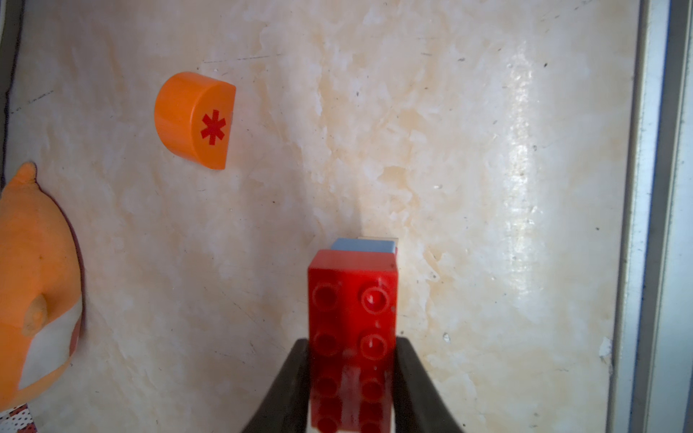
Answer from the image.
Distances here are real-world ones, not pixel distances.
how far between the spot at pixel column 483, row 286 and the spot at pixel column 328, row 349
14.0 centimeters
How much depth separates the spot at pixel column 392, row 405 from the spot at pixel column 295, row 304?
13.5 centimeters
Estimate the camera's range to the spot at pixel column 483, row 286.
17.5 centimeters
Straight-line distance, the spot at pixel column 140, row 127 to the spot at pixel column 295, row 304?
20.4 centimeters
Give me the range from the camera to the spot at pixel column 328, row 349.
8.0 centimeters
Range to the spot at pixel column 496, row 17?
14.4 centimeters
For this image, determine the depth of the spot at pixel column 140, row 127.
22.0 centimeters
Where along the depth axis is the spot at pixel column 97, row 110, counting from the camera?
22.8 centimeters
